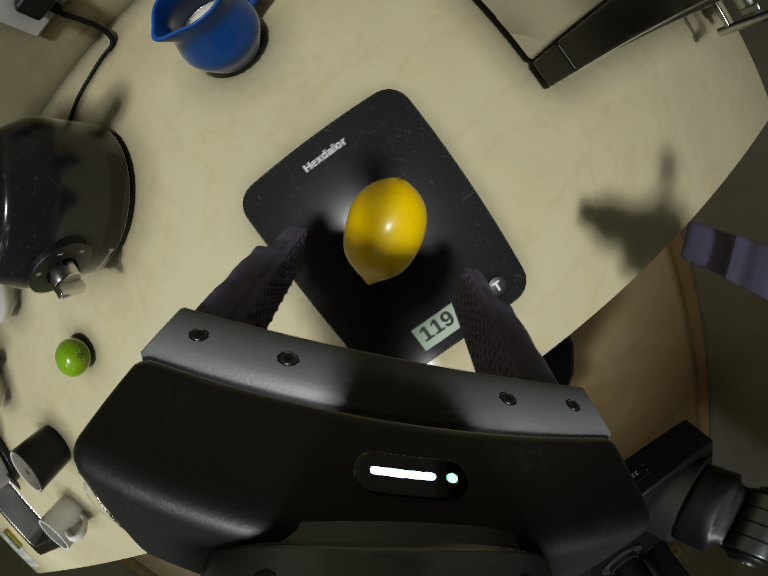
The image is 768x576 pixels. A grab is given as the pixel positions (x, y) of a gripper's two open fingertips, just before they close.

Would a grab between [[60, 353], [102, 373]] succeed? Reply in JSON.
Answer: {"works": true}

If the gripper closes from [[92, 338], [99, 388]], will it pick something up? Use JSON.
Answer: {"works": false, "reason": "slips"}

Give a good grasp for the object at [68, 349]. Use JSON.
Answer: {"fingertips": [[67, 328], [91, 378]]}

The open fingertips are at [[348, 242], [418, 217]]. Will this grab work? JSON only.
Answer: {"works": false, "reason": "too_narrow"}

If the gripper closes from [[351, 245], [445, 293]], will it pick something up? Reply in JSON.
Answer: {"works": false, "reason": "finger_hits_object"}

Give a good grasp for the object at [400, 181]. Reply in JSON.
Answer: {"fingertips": [[336, 266], [432, 193]]}

